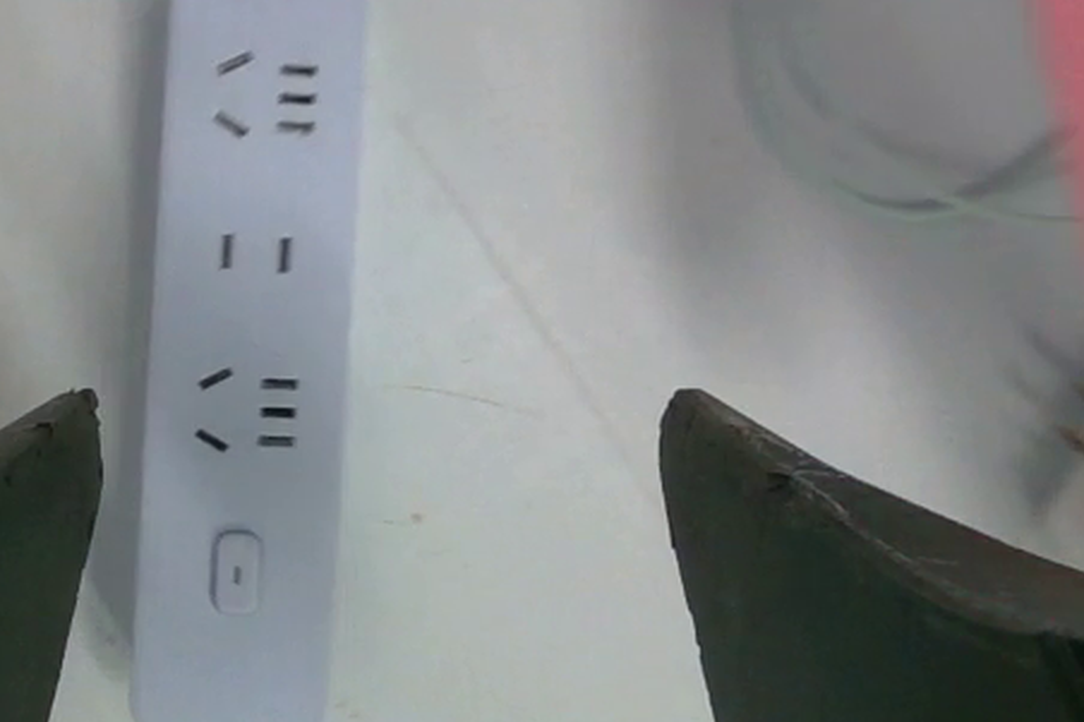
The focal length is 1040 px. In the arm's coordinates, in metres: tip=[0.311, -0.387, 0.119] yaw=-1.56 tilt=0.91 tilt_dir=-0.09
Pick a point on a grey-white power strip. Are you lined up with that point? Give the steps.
Grey-white power strip: pixel (245, 387)
Going straight down, the gripper lands at: (340, 388)
Gap right in the picture ~ -0.021 m
Gap up in the picture ~ 0.001 m
Picture right, in the arm's axes = (cos(yaw), sin(yaw)) = (cos(-1.56), sin(-1.56)) = (0.011, -1.000)
Picture up, in the arm's axes = (-sin(yaw), cos(yaw)) = (1.000, 0.011)
Move = gap right * picture right + gap up * picture up = -0.021 * (0.011, -1.000) + 0.001 * (1.000, 0.011) = (0.001, 0.021) m
New position = tip + move = (0.311, -0.387) + (0.001, 0.021) = (0.312, -0.366) m
Length of the move = sqrt(0.001**2 + 0.021**2) = 0.021 m
Lined up (within 0.02 m)? 0.021 >= 0.02, so no
